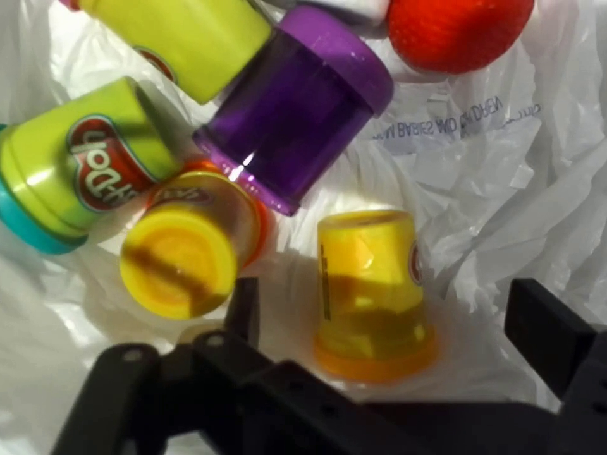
purple jar position in the image: <296, 114>
lens-to-lime-yellow tub seen at <200, 44> distance: 13.6 cm
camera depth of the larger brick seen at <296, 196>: Not in frame
distance camera to the green tub seen at <42, 170>: 14.4 cm
yellow tub position in the image: <369, 284>
